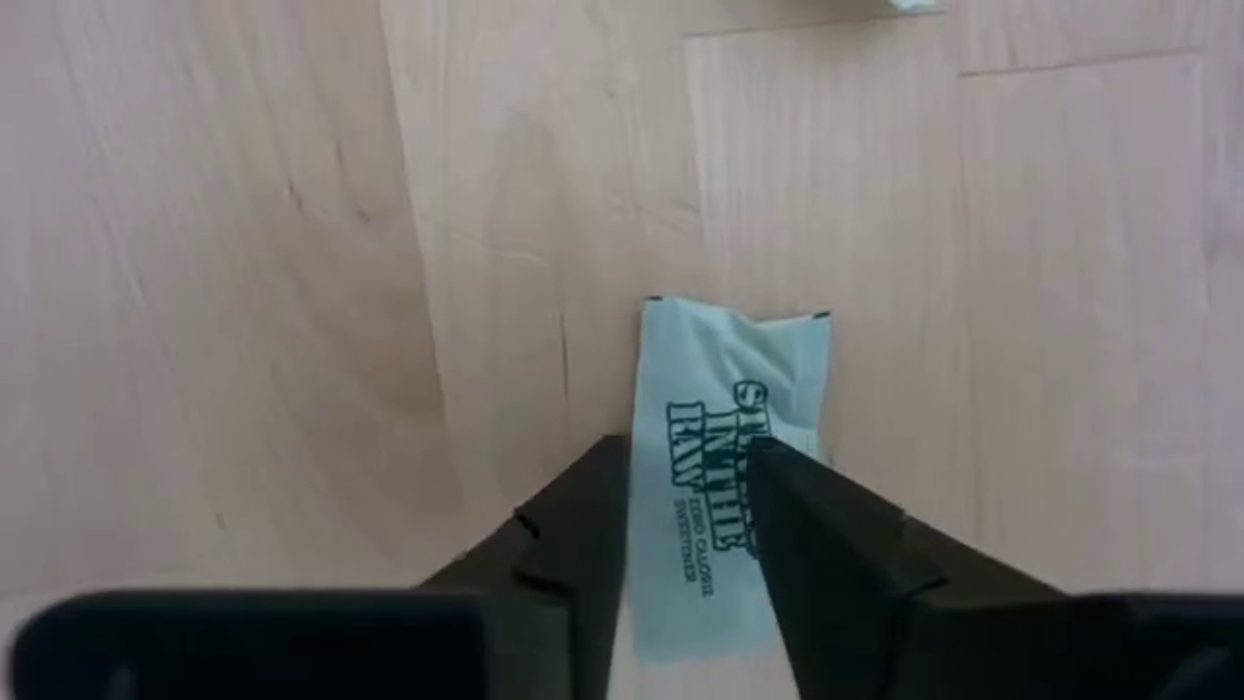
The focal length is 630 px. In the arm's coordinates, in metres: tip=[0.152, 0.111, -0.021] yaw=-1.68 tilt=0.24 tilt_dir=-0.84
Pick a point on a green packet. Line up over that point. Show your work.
Green packet: at (731, 382)
Going straight down, the gripper lands at: (685, 460)
Error right in the image ≈ 0.004 m
Error up in the image ≈ 0.016 m
Image right, in the arm's axes = (cos(yaw), sin(yaw)) = (cos(-1.68), sin(-1.68)) = (-0.109, -0.994)
Image up, in the arm's axes = (-sin(yaw), cos(yaw)) = (0.994, -0.109)
Move = error right * image right + error up * image up = 0.004 * (-0.109, -0.994) + 0.016 * (0.994, -0.109) = (0.015, -0.006) m
Target = tip + move = (0.152, 0.111) + (0.015, -0.006) = (0.167, 0.105) m
Length of the move = sqrt(0.015^2 + (-0.006)^2) = 0.016 m
Lined up to begin with (within 0.02 m)? 0.016 < 0.02, so yes
